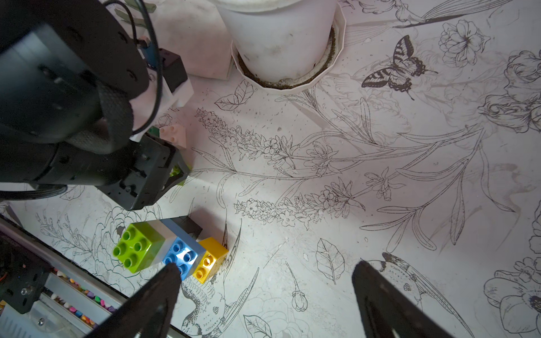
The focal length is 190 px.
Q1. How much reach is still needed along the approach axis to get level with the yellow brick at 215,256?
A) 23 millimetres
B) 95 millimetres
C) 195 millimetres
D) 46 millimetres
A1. B

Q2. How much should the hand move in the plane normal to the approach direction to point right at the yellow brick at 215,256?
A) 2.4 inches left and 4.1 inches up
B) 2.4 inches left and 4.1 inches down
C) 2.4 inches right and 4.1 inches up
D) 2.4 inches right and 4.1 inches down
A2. B

